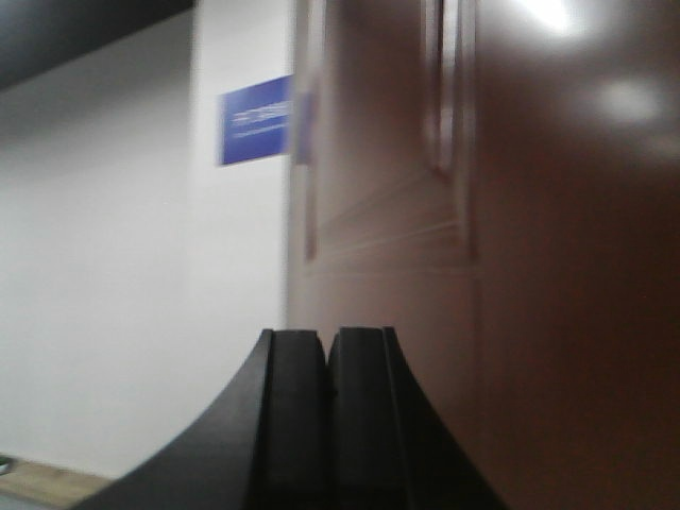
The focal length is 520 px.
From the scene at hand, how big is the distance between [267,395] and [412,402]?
0.95 inches

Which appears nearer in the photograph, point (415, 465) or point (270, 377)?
point (415, 465)

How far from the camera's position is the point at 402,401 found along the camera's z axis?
8.6 centimetres

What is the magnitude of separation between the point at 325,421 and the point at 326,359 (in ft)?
0.062

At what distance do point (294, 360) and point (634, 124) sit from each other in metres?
0.317

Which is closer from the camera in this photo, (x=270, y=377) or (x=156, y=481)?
(x=156, y=481)

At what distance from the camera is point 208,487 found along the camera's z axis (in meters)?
0.064

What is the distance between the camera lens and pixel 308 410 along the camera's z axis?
8.5 centimetres

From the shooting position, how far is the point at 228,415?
8.1cm

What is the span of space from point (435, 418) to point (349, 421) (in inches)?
0.55

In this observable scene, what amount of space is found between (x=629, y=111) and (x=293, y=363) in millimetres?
325

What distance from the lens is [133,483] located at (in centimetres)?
6.4

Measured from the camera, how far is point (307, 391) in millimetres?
89

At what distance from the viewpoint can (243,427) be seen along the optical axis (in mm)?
78

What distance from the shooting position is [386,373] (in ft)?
0.306

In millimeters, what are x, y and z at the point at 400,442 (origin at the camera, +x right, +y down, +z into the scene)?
(10, 31, 77)

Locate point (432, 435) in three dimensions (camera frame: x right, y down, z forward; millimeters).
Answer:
(16, 31, 79)

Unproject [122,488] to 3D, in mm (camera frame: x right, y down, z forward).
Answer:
(-25, 31, 64)

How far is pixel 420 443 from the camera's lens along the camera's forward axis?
3.00 inches
